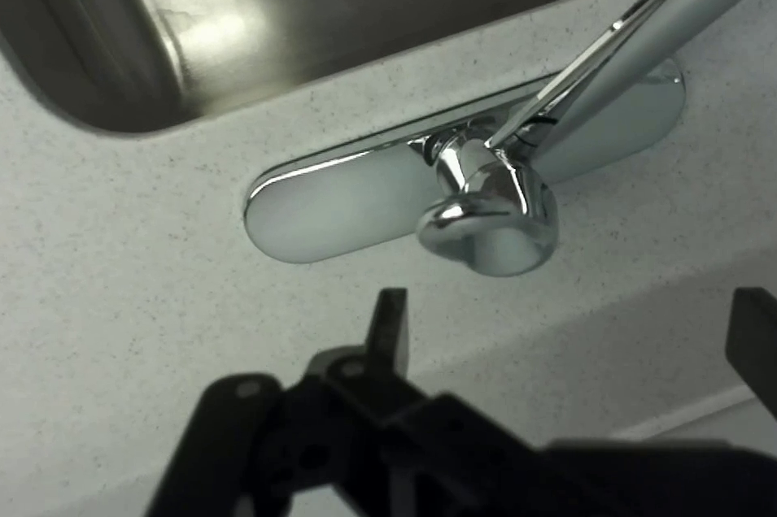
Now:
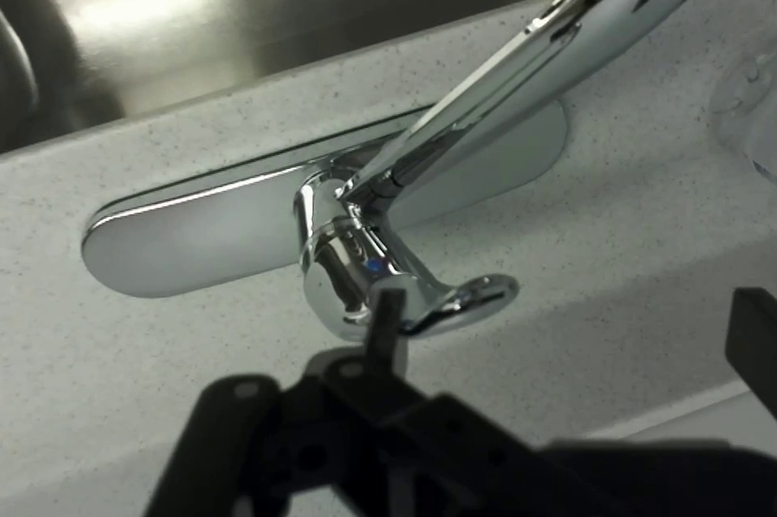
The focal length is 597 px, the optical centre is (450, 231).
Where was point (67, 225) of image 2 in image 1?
[232, 190]
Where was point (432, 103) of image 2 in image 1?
[560, 68]
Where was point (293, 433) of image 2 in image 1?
on the gripper
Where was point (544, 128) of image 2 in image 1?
[663, 91]
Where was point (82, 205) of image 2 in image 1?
[246, 170]
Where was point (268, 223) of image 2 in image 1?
[409, 186]
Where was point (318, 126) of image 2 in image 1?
[457, 93]
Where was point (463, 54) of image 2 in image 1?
[589, 21]
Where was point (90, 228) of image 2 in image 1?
[252, 193]
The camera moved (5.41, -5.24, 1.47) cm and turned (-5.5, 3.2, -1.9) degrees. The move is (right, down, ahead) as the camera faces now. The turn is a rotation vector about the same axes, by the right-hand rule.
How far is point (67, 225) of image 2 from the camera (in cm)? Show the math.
Same point in image 1: (232, 190)
Lens distortion: small
Without the rotation = (232, 190) rotated by (5.5, -3.2, 1.9) degrees = (193, 122)
Disparity in x = 193 - 67 = 126 px
Pixels from centre = 193 - 450 = -257 px
Depth = (focal length * move right - pixels from centre * move ahead) / disparity = (597 * 5.41 - (-257) * 1.47) / 126 = (3229.77 - (-377.79)) / 126 = 3607.56 / 126 = 28.6 cm
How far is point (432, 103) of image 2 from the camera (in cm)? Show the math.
Same point in image 1: (560, 68)
Lens distortion: small
Without the rotation = (560, 68) rotated by (5.5, -3.2, 1.9) degrees = (535, 10)
Disparity in x = 535 - 432 = 103 px
Pixels from centre = 535 - 450 = 85 px
Depth = (focal length * move right - pixels from centre * move ahead) / disparity = (597 * 5.41 - 85 * 1.47) / 103 = (3229.77 - 124.95) / 103 = 3104.82 / 103 = 30.1 cm
